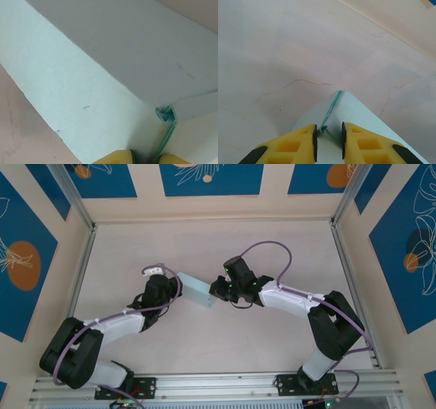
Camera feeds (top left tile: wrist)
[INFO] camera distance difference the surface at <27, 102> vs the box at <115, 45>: 26 centimetres
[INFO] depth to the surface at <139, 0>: 19 centimetres
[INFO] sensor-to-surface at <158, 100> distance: 9 centimetres
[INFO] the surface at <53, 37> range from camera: 12 centimetres
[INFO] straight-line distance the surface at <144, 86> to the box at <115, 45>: 3 centimetres
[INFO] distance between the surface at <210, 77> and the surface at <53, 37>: 6 centimetres
